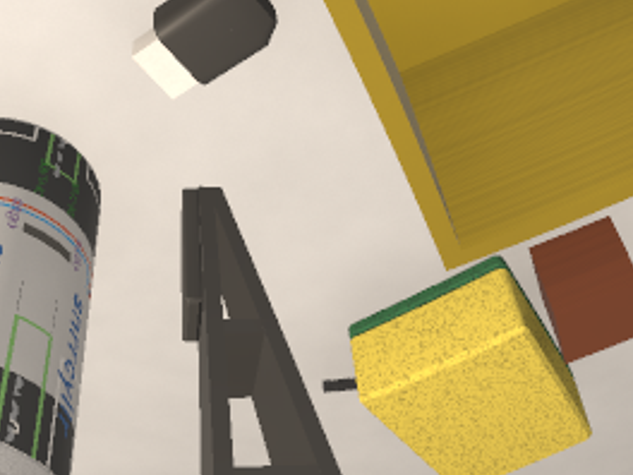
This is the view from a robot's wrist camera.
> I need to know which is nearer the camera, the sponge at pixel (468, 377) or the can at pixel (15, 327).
The can
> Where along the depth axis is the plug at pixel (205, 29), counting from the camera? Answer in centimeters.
21.6cm
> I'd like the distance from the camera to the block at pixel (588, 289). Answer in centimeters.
29.9cm
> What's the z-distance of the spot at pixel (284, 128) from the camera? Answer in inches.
10.4in
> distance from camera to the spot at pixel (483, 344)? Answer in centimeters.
30.0cm
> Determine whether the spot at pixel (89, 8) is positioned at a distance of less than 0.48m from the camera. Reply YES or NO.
YES
